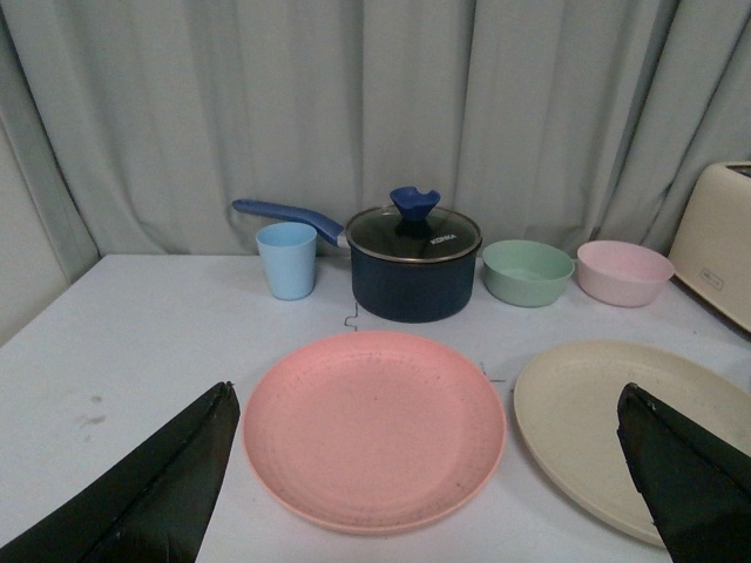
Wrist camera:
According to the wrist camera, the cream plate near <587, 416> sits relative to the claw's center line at 248mm down.
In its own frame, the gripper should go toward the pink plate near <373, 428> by 10mm to the left and 259mm down.
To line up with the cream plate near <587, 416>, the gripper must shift right.
